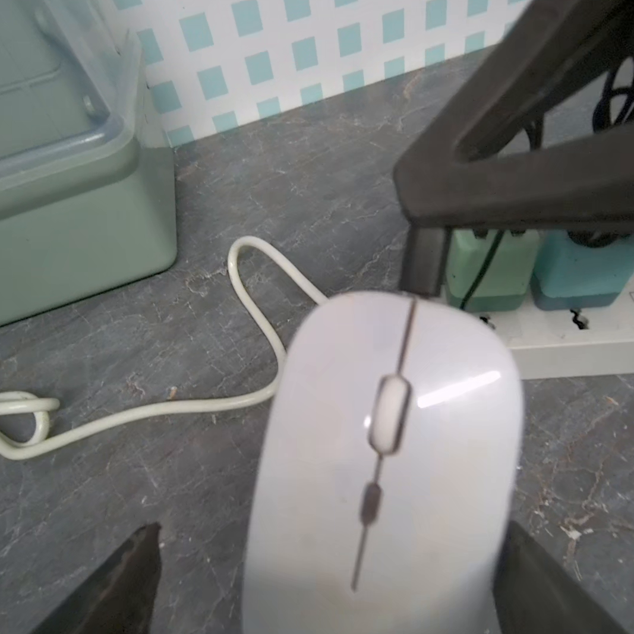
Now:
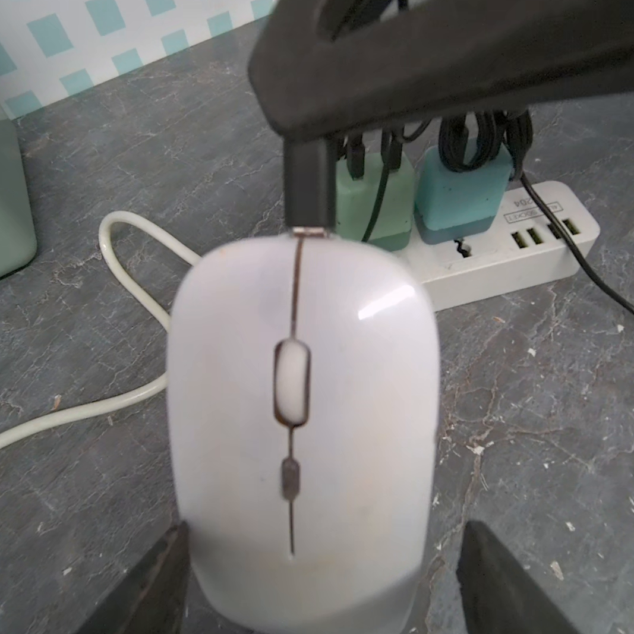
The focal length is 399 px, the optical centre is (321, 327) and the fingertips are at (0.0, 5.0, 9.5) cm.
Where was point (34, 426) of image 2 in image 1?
[152, 410]
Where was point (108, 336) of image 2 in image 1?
[222, 343]
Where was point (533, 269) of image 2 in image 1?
out of view
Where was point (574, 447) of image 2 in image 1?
out of view
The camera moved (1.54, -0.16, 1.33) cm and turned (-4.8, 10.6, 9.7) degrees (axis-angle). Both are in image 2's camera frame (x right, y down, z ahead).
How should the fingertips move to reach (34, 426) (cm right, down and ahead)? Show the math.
In image 1: (152, 410)
Lens distortion: small
Without the rotation = (152, 410) rotated by (4.8, -10.6, -9.7) degrees = (77, 418)
Parallax in x = 77 - 34 = 43 px
Pixels from centre = 77 - 321 = -244 px
Depth = (focal length * move right - pixels from centre * move ahead) / parallax = (399 * 1.54 - (-244) * 1.33) / 43 = (614.46 - (-324.52)) / 43 = 938.98 / 43 = 21.8 cm
Right of the camera ≈ -15.7 cm
Down from the camera ≈ 5.1 cm
Offset = (right, down, depth) - fingertips = (-15.7, 5.1, 21.8) - (0.0, 5.0, 9.5) = (-15.7, 0.1, 12.3) cm
Would closing now pinch that exact spot? no
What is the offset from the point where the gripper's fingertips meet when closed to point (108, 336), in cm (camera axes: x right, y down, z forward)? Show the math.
In image 1: (222, 343)
Lens distortion: small
Without the rotation = (222, 343) rotated by (4.8, -10.6, -9.7) degrees = (141, 334)
Parallax in x = 141 - 108 = 33 px
Pixels from centre = 141 - 321 = -180 px
Depth = (focal length * move right - pixels from centre * move ahead) / parallax = (399 * 1.54 - (-180) * 1.33) / 33 = (614.46 - (-239.4)) / 33 = 853.86 / 33 = 25.9 cm
Right of the camera = (x - centre x) * depth / focal length = (108 - 321) * 25.9 / 399 = -13.8 cm
Down from the camera = (y - centre y) * depth / focal length = (336 - 327) * 25.9 / 399 = 0.6 cm
Offset = (right, down, depth) - fingertips = (-13.8, 0.6, 25.9) - (0.0, 5.0, 9.5) = (-13.8, -4.4, 16.4) cm
Would closing now pinch that exact spot? no
